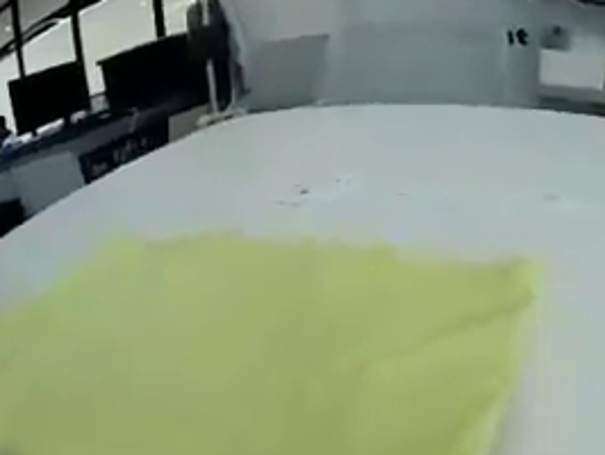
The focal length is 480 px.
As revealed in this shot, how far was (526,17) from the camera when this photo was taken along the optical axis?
84.10 inches

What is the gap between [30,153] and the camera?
211.1 centimetres

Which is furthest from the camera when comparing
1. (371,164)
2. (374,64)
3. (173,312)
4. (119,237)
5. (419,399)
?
(374,64)

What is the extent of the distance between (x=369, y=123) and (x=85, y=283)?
56.5 cm

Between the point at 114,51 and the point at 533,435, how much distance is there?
14.131 ft

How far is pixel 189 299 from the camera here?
298 mm

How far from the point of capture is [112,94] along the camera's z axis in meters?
3.554

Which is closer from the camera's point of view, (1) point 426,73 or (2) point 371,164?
(2) point 371,164

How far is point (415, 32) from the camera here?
2412mm

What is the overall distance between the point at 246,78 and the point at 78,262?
2.187 m

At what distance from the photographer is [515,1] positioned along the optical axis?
213.4 centimetres

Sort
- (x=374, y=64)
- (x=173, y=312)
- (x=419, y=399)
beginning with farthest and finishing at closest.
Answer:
1. (x=374, y=64)
2. (x=173, y=312)
3. (x=419, y=399)

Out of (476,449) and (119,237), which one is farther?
(119,237)

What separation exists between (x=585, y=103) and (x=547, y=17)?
0.583 metres

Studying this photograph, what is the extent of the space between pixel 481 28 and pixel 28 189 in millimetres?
2389

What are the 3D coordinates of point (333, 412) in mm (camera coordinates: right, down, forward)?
(11, 72, 177)

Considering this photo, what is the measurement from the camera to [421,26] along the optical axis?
238.4 centimetres

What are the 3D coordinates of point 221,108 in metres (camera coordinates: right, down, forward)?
(-0.461, -0.680, 2.626)

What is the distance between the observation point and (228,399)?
198mm

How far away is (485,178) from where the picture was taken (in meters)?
0.458

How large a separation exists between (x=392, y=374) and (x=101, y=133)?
87.58 inches

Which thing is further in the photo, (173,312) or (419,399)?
(173,312)

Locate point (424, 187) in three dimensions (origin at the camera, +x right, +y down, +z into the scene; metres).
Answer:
(0.113, -0.040, 0.448)
